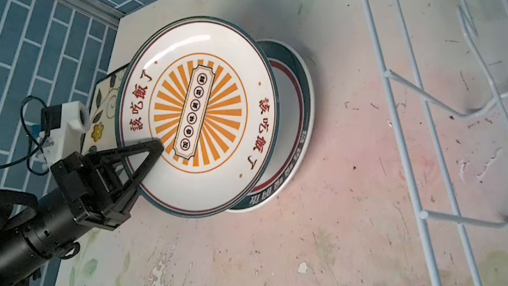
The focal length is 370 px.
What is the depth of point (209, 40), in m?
0.399
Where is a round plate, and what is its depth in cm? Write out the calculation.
Pixel: (197, 97)
Opposite edges: (117, 117), (277, 117)
Size in pixels = 277 - 117 = 160 px
Actual size ≈ 17.7 cm
Distance from the camera = focal length · actual size / size in pixels = 370 · 17.7 / 160 = 40.9 cm
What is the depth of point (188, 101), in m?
0.408
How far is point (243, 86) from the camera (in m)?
0.386
